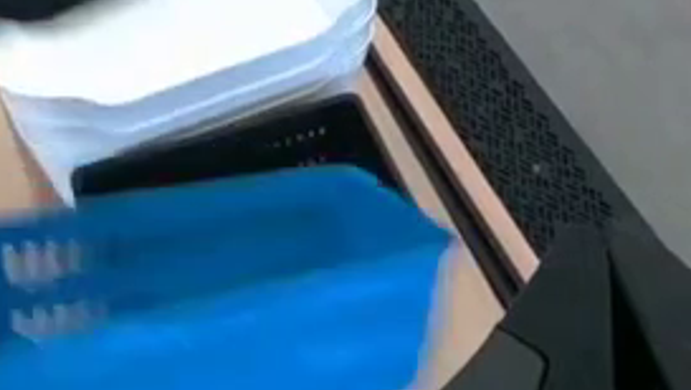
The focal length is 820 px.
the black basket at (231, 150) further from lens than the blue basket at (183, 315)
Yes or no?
yes
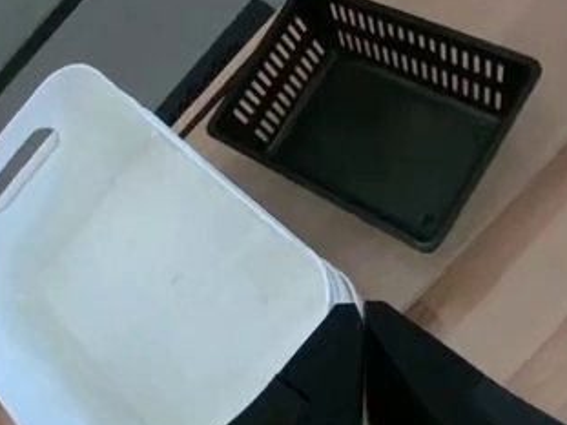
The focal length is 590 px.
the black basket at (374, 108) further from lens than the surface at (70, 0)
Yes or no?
no
